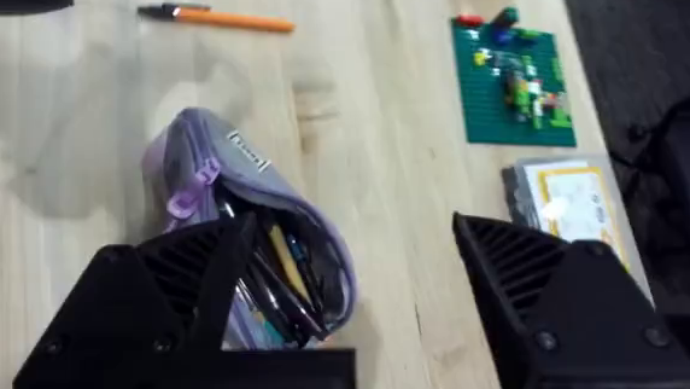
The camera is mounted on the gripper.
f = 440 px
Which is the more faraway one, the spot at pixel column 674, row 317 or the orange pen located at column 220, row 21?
The spot at pixel column 674, row 317
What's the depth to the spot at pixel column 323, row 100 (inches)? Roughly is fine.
~18 in
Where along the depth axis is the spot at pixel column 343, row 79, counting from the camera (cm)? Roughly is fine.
~47 cm
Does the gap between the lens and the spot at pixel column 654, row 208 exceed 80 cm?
Yes
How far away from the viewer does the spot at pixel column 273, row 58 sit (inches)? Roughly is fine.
~18 in
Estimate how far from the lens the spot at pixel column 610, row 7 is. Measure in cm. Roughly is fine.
~199 cm
